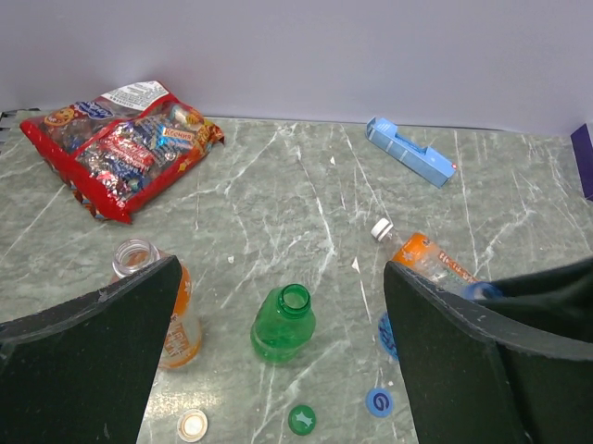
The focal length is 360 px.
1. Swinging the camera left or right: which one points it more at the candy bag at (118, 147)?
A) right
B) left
B
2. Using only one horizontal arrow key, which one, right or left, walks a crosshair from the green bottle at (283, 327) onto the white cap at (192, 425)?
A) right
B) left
B
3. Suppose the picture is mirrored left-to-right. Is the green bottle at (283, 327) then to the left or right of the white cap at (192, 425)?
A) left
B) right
A
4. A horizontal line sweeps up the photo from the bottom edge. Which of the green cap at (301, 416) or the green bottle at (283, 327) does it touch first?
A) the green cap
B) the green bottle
A
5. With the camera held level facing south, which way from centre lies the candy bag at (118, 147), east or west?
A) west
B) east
B
